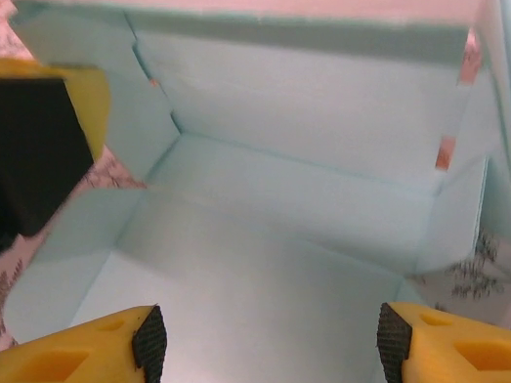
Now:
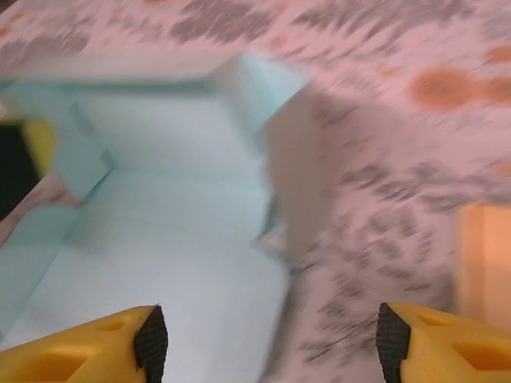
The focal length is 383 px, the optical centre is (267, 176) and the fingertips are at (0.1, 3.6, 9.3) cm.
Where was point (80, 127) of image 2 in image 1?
[143, 74]
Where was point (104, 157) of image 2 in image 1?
[174, 117]
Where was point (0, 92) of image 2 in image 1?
[22, 24]
